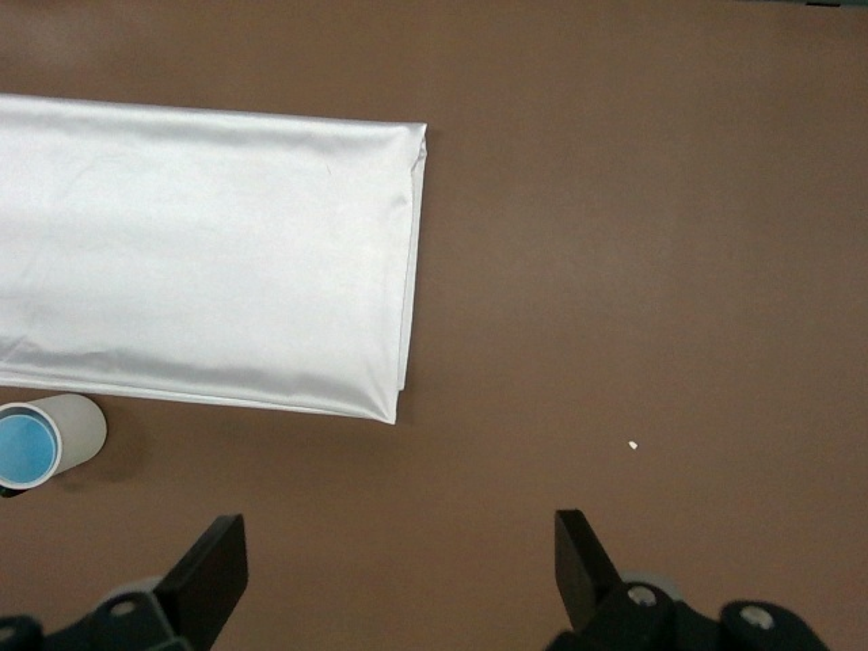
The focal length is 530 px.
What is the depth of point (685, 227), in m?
0.606
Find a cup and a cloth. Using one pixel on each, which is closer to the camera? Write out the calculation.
Cup: at (49, 434), depth ≈ 55.6 cm
Cloth: at (197, 257), depth ≈ 62.8 cm
Compare the depths: 55.6 < 62.8
Closer to the camera: cup
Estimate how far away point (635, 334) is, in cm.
61.4
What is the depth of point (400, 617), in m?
0.642
